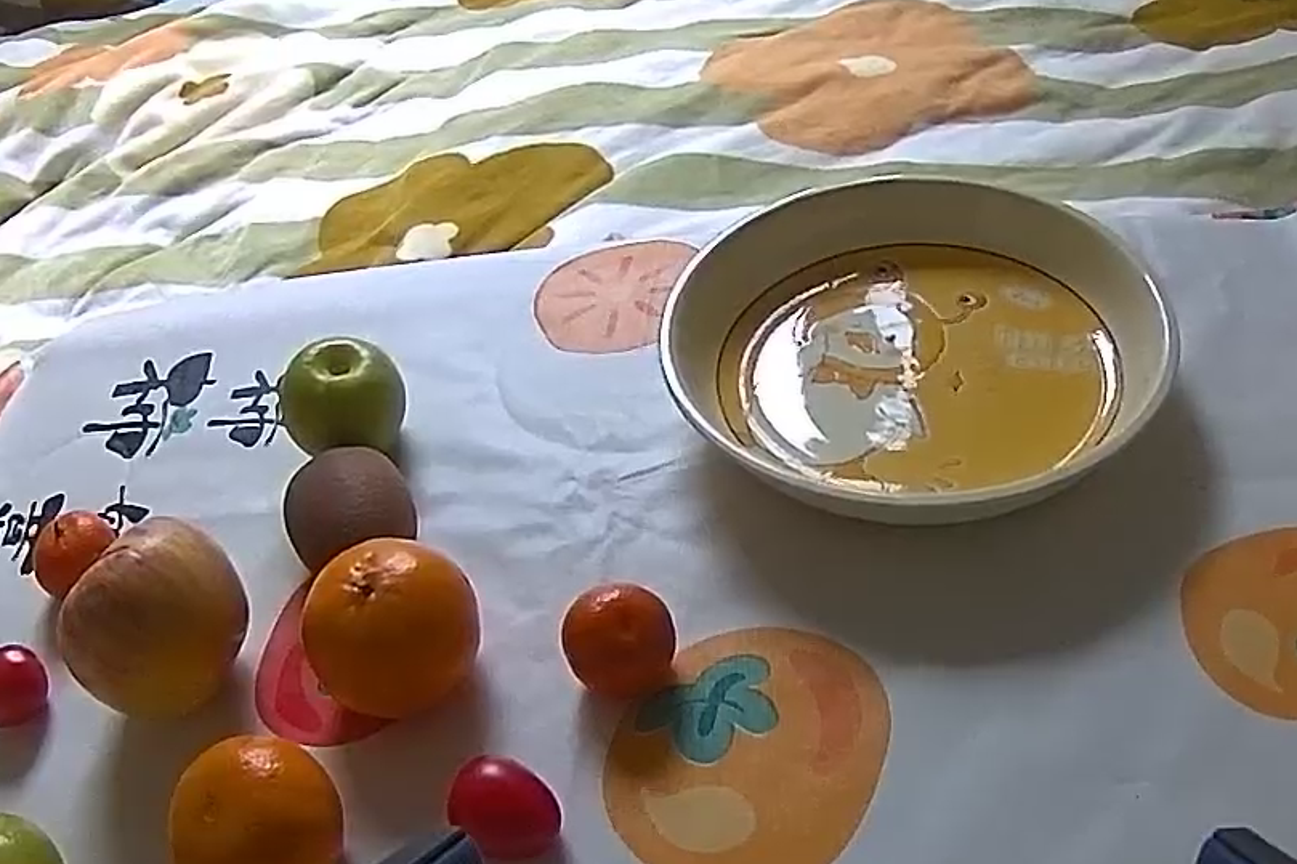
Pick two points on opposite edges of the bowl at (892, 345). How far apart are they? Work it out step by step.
True span ≈ 19.8 cm
Edge pixels: (659, 351), (1175, 351)
Span in pixels = 1175 - 659 = 516 px
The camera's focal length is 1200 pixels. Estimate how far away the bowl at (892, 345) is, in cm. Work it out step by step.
Distance from the camera = focal length * true span / span in pixels = 1200 * 19.8 / 516 = 46.0 cm
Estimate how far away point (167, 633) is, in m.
0.36
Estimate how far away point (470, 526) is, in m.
0.45
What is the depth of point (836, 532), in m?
0.43
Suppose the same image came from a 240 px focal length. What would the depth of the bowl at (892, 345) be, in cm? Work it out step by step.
Distance from the camera = focal length * true span / span in pixels = 240 * 19.8 / 516 = 9.2 cm
